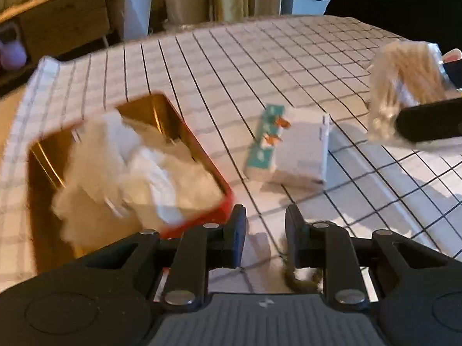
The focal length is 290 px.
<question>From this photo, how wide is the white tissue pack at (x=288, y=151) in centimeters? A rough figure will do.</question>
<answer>Roughly 8 centimetres.</answer>
